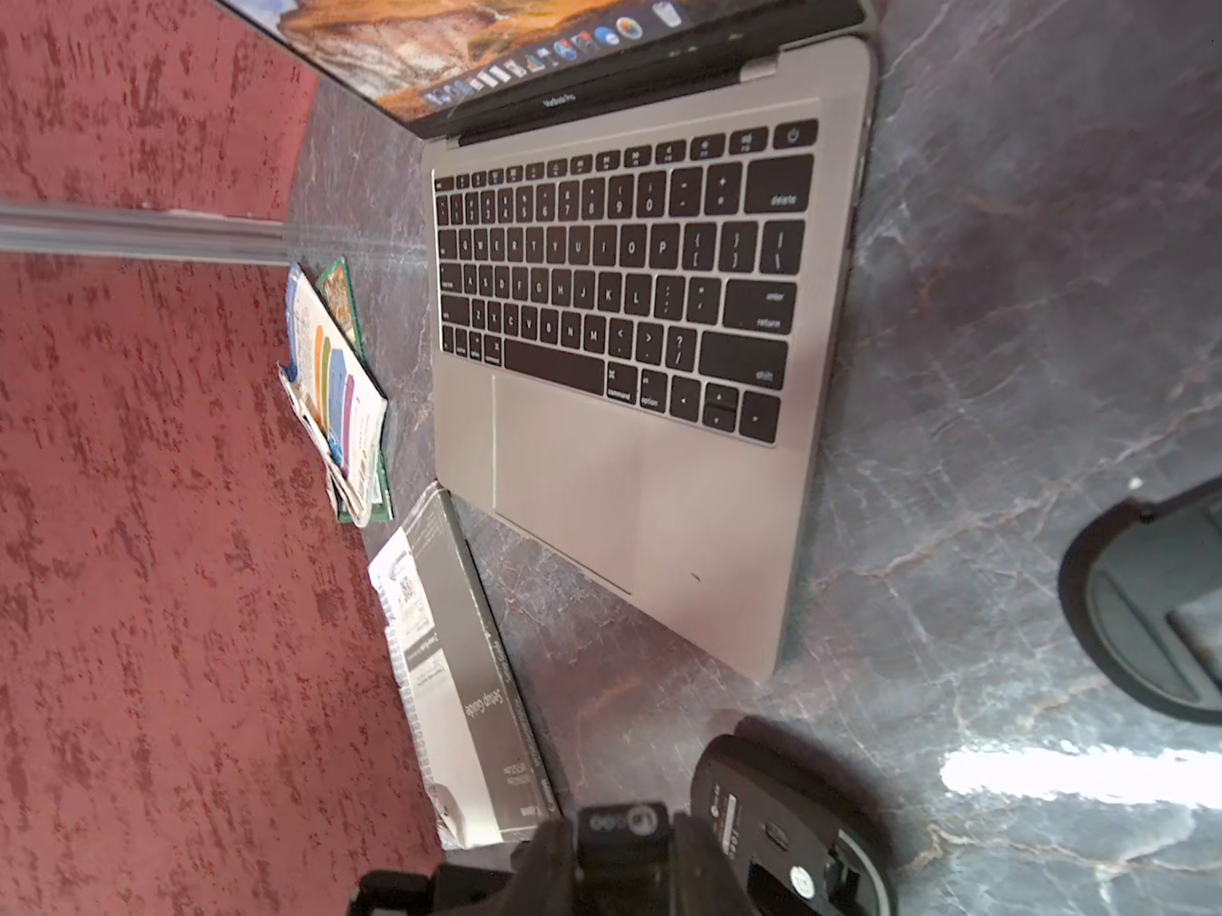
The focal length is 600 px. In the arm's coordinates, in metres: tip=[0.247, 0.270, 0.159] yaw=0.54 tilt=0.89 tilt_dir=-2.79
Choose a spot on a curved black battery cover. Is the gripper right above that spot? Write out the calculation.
Curved black battery cover: pixel (1153, 557)
Going straight down, the gripper lands at: (618, 853)
Error right in the image ≈ 0.035 m
Error up in the image ≈ 0.022 m
Image right, in the arm's axes = (cos(yaw), sin(yaw)) = (cos(0.54), sin(0.54)) = (0.858, 0.514)
Image up, in the arm's axes = (-sin(yaw), cos(yaw)) = (-0.514, 0.858)
Move = error right × image right + error up × image up = 0.035 × (0.858, 0.514) + 0.022 × (-0.514, 0.858) = (0.019, 0.037) m
Goal = tip + move = (0.247, 0.270) + (0.019, 0.037) = (0.266, 0.307) m
Length of the move = √(0.019² + 0.037²) = 0.042 m
Lined up (within 0.02 m)? 0.042 ≥ 0.02, so no
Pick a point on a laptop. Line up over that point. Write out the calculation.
Laptop: pixel (646, 137)
Going straight down, the gripper lands at: (618, 853)
Error right in the image ≈ -0.149 m, ignoring height (the point only appears right of the landing spot because of the viewpoint)
Error up in the image ≈ 0.140 m
Image right, in the arm's axes = (cos(yaw), sin(yaw)) = (cos(0.54), sin(0.54)) = (0.858, 0.514)
Image up, in the arm's axes = (-sin(yaw), cos(yaw)) = (-0.514, 0.858)
Move = error right × image right + error up × image up = -0.149 × (0.858, 0.514) + 0.140 × (-0.514, 0.858) = (-0.200, 0.044) m
Goal = tip + move = (0.247, 0.270) + (-0.200, 0.044) = (0.047, 0.314) m
Length of the move = √((-0.200)² + 0.044²) = 0.205 m
Lined up before the move (within 0.02 m)? 0.205 ≥ 0.02, so no
